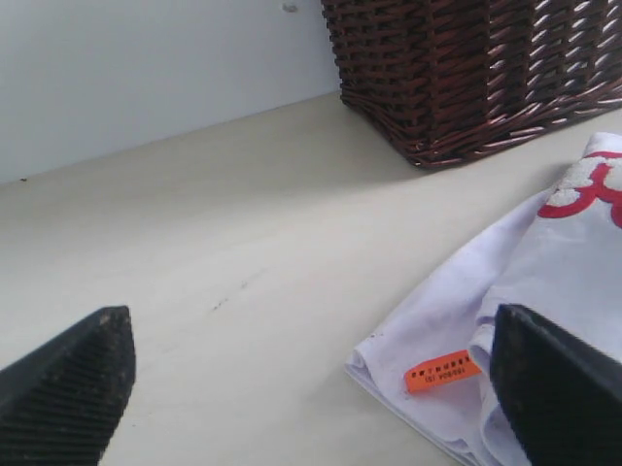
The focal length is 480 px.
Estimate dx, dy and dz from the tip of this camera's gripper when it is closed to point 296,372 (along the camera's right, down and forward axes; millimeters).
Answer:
(-10, 72, 189)

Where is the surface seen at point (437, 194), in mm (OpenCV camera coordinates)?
(117, -15, 436)

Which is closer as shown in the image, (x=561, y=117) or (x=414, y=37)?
(x=414, y=37)

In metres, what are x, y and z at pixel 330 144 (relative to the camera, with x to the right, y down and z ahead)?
(0.025, -0.079, 0.557)

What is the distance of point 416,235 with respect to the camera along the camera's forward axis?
1.296 feet

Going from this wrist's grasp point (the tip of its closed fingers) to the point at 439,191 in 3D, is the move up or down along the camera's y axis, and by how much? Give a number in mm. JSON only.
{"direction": "up", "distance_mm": 50}

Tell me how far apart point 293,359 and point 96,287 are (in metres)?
0.207

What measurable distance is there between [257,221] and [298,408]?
0.672ft

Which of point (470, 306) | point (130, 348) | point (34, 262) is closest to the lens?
point (130, 348)

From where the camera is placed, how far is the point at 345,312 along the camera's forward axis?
342mm

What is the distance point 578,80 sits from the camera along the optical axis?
468mm

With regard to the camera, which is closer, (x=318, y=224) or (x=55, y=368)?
(x=55, y=368)

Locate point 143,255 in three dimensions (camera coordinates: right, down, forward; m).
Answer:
(-0.154, 0.041, 0.446)

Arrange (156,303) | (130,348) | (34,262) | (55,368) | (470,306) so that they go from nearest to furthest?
(55,368) → (130,348) → (470,306) → (156,303) → (34,262)

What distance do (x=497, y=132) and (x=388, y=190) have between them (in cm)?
12.0

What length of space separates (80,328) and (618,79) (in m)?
0.559

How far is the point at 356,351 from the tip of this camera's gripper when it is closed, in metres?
0.203

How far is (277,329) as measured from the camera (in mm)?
341

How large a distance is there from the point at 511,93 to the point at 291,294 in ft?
0.906

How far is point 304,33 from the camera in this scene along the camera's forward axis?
2.069ft

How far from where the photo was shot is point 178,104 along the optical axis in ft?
2.100

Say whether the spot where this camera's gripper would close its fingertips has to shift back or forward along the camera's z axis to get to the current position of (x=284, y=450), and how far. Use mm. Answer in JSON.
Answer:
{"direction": "forward", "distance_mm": 149}

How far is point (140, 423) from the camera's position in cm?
30.1

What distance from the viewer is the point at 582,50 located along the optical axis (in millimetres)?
447

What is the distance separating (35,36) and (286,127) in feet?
1.005

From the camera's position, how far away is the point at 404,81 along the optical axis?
433mm
